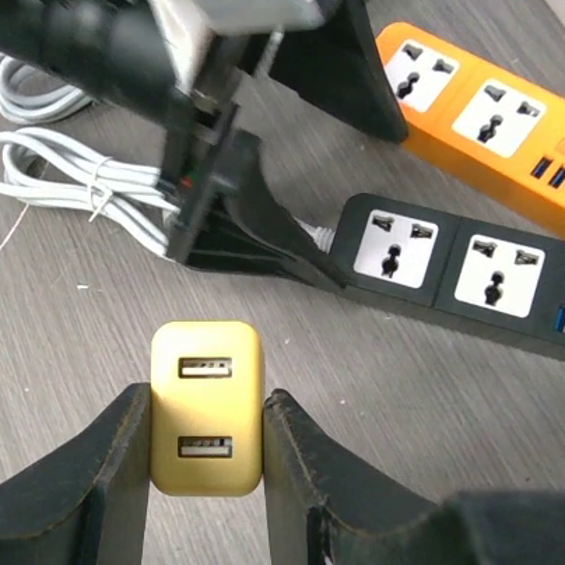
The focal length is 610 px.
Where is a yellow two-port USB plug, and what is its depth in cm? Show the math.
Position in the image: (207, 402)
Edge pixels: (206, 320), (206, 495)
Size in the image = 495 - 320 = 175 px
Physical size: about 3.9 cm
Depth = focal length * physical size / size in the image = 610 * 3.9 / 175 = 13.6 cm
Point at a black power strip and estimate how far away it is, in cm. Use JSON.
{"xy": [499, 285], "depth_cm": 28.6}
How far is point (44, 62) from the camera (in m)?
0.237
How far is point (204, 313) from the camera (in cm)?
35.4
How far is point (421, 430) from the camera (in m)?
0.310
